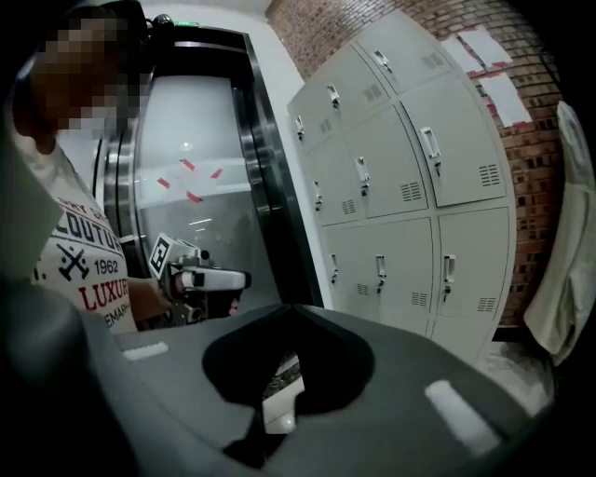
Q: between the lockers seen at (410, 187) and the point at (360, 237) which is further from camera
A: point at (360, 237)
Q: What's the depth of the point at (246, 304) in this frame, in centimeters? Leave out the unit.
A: 81.0
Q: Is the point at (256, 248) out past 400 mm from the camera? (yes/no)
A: yes
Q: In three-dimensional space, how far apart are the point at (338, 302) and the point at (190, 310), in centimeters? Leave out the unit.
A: 90.2
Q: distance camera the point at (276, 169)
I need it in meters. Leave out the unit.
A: 0.766
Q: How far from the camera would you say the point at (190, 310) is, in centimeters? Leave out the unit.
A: 16.3
